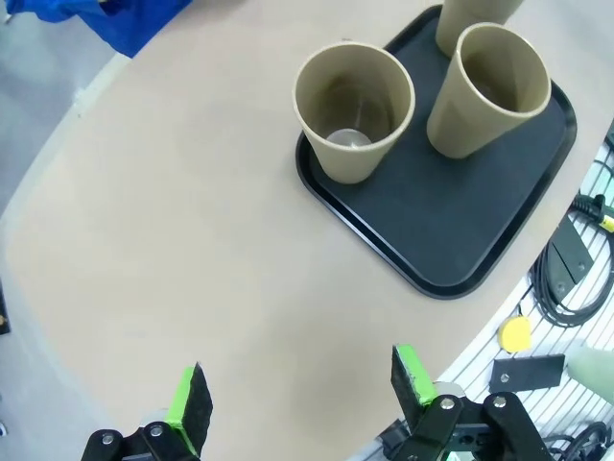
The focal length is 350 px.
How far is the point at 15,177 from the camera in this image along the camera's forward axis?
133.8 centimetres

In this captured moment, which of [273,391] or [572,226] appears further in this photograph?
[572,226]

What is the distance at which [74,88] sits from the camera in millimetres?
1330

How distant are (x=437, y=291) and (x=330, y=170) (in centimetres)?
17.7

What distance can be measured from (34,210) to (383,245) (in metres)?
0.51

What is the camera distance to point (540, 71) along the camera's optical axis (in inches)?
8.73

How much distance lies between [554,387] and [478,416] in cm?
59.7

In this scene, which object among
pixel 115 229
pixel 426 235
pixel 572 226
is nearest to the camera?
pixel 426 235

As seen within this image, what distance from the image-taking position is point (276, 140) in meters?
0.39

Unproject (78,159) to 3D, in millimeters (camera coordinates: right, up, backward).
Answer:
(-326, 108, -415)

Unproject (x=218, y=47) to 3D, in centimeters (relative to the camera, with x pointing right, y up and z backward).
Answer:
(-11.6, 24.8, -40.4)

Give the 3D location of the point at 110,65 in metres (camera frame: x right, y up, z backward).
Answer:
(-0.927, 0.803, -1.328)

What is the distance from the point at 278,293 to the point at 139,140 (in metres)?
0.27

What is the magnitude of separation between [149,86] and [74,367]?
41.2 centimetres

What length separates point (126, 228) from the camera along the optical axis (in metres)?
0.40

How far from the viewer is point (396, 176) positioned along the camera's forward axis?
1.227ft

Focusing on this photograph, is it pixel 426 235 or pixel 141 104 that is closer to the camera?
pixel 426 235

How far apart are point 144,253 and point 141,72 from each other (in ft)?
0.83

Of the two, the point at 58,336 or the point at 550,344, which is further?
the point at 550,344

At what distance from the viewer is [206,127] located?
1.309ft

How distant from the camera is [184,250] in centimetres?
39.3

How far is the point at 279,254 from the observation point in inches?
15.10

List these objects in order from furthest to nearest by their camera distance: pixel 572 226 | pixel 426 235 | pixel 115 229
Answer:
pixel 572 226 → pixel 115 229 → pixel 426 235
